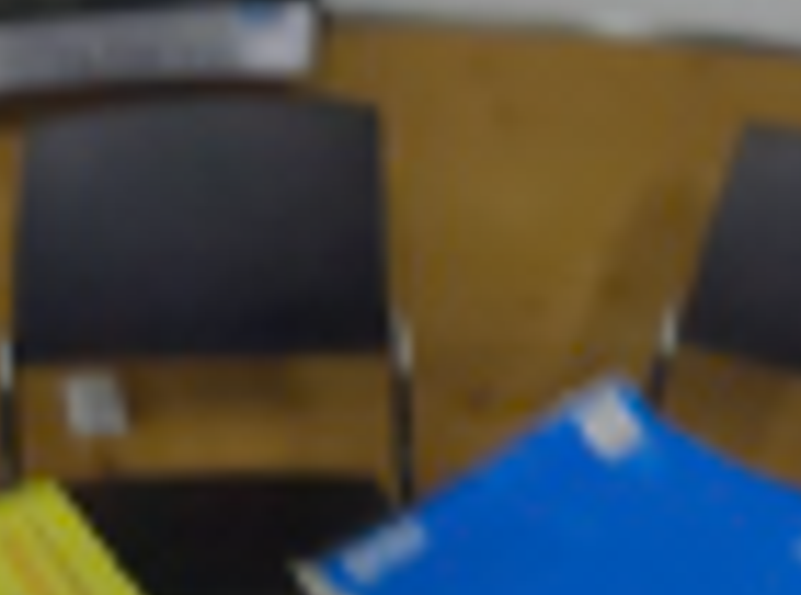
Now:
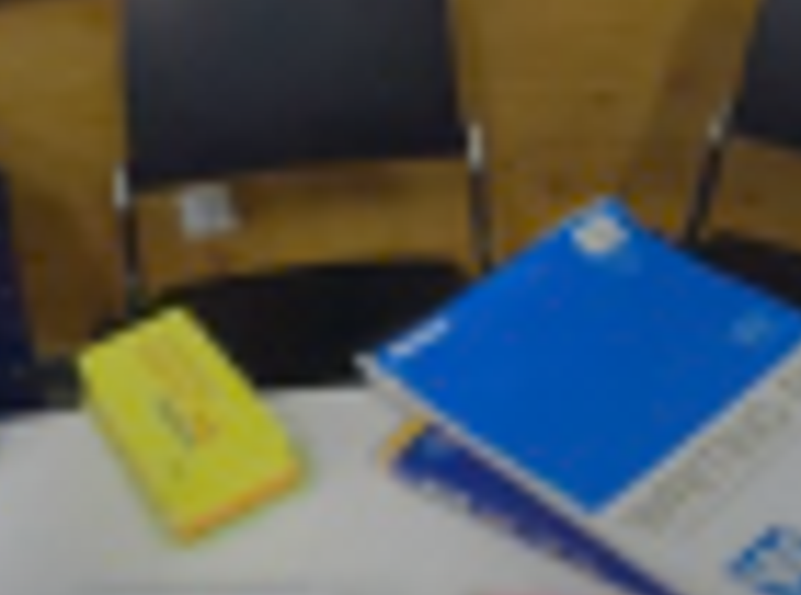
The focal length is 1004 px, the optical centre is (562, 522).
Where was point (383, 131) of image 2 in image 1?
[303, 317]
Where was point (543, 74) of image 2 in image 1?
[472, 273]
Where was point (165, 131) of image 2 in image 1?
[62, 297]
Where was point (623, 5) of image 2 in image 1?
[563, 200]
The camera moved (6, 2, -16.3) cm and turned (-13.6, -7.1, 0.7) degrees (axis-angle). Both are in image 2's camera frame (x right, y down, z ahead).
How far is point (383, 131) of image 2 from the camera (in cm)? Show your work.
Match in image 1: (303, 317)
Lens distortion: too large to triangulate
Estimated depth ≈ 118.3 cm
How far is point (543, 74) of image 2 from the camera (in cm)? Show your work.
Match in image 1: (472, 273)
Lens distortion: too large to triangulate
Estimated depth ≈ 143.6 cm
